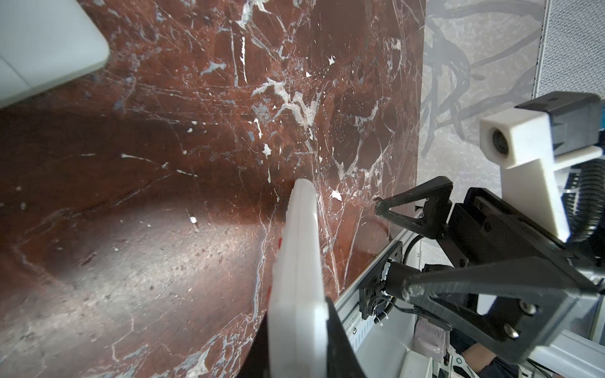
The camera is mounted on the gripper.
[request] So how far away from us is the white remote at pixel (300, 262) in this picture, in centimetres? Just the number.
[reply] 7.2
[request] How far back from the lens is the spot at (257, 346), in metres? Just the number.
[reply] 0.066
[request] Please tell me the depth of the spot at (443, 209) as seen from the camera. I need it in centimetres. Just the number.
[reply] 22.8
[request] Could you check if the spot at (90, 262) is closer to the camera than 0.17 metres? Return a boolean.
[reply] True
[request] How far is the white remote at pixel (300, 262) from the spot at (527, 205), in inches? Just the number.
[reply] 7.6
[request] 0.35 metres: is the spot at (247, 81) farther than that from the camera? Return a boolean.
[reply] False
